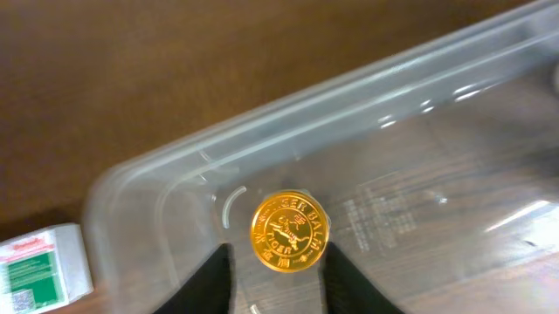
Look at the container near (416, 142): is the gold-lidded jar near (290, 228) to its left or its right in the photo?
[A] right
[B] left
B
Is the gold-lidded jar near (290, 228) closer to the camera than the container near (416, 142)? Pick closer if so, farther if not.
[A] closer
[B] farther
A
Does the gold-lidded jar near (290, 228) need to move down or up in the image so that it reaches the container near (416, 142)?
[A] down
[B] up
B
